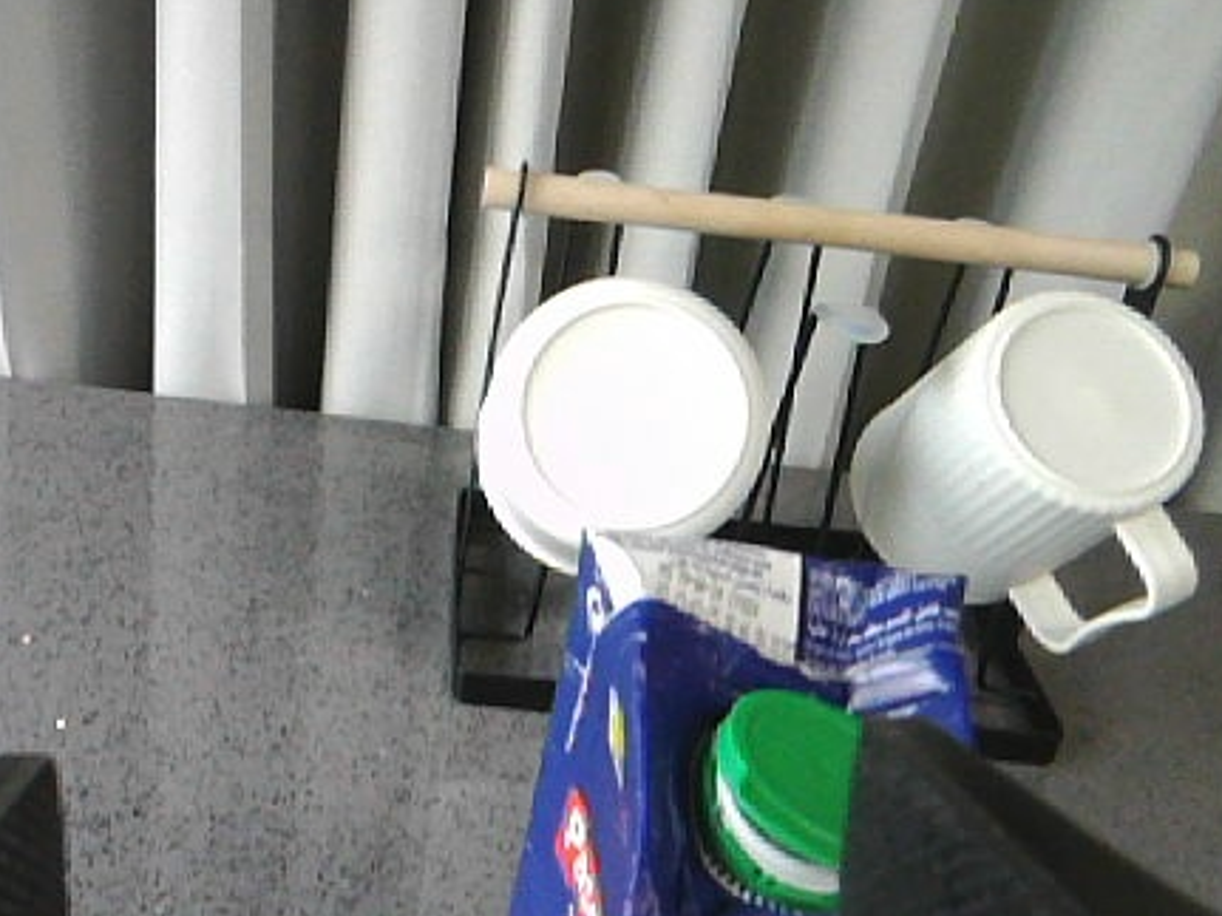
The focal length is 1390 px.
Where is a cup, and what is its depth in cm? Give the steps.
Location: (1044, 440)
Opposite edges: (947, 356), (1162, 608)
Size in pixels = √((1162 − 947)² + (608 − 356)²) = 331 px
Actual size ≈ 10.0 cm
Depth = focal length × actual size ÷ size in pixels = 1390 × 10.0 ÷ 331 = 42.0 cm
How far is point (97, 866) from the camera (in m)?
0.420
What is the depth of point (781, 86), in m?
0.612
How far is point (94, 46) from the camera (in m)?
0.622
